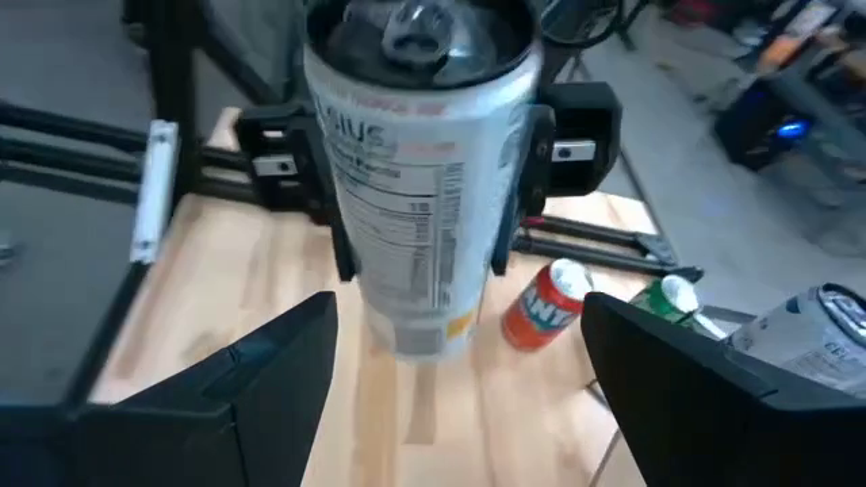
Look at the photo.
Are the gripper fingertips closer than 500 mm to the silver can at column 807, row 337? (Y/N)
Y.
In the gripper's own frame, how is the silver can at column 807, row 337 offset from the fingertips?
229 mm right / 100 mm down / 142 mm forward.
